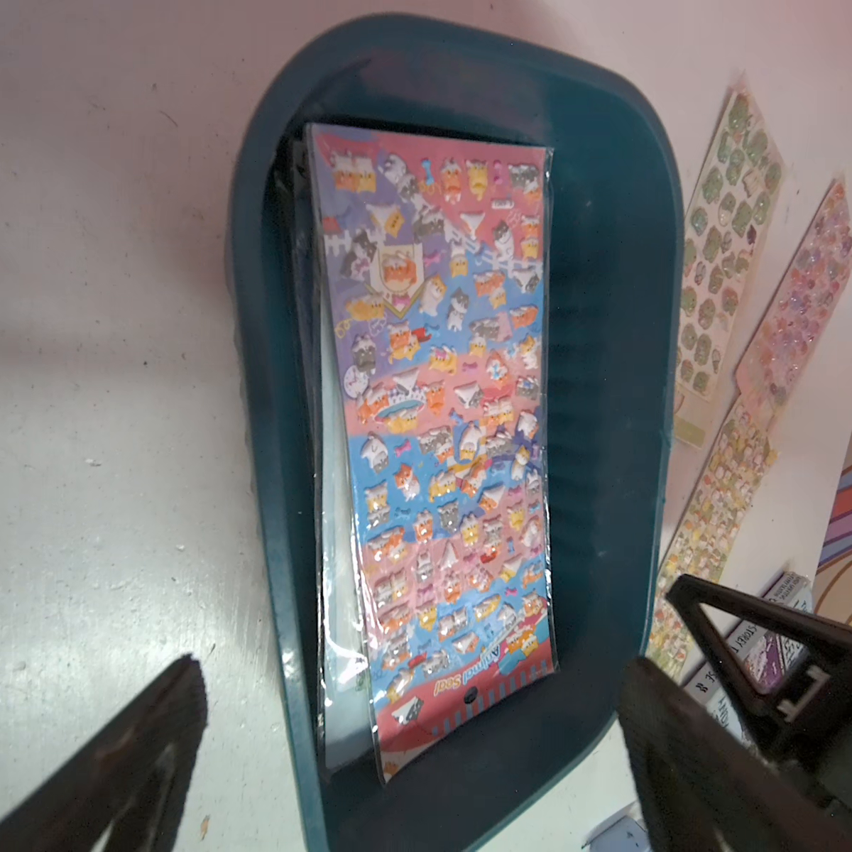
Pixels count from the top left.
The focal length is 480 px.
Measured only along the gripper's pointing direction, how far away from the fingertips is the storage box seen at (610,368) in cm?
13.7 centimetres
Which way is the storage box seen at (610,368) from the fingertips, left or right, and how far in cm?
9.1 centimetres to the right
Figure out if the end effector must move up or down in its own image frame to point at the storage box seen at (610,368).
up
